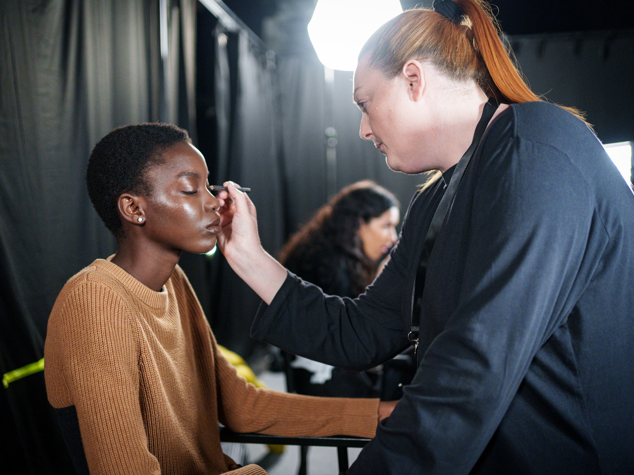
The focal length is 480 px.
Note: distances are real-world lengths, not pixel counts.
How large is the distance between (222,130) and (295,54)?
1.88 meters

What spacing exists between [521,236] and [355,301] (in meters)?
0.69

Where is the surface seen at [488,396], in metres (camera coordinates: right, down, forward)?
(0.22, 0.21, 0.63)

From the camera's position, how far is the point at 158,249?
114 cm

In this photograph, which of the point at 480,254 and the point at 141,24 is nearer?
the point at 480,254

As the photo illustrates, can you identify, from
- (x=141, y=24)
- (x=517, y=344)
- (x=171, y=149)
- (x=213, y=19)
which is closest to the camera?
(x=517, y=344)

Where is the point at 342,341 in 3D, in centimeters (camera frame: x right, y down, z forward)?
(6, 26, 121)

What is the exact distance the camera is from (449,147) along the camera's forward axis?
972 mm

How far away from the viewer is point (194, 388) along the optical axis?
1199 mm

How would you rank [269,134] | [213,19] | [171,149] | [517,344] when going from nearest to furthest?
1. [517,344]
2. [171,149]
3. [213,19]
4. [269,134]

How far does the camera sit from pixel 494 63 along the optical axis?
910 mm

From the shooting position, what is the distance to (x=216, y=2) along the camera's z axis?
3.25 meters

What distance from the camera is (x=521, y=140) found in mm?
697

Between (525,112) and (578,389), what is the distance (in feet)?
1.37

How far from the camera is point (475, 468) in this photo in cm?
78

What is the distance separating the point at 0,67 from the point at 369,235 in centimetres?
200

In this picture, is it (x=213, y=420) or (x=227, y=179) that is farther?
(x=227, y=179)

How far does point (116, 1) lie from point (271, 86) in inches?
113

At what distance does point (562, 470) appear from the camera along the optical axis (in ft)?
2.37

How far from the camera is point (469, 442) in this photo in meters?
0.64

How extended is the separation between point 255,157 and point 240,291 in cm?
118

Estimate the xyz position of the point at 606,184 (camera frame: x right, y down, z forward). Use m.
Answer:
(0.42, -0.08, 0.70)

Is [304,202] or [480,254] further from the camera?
[304,202]
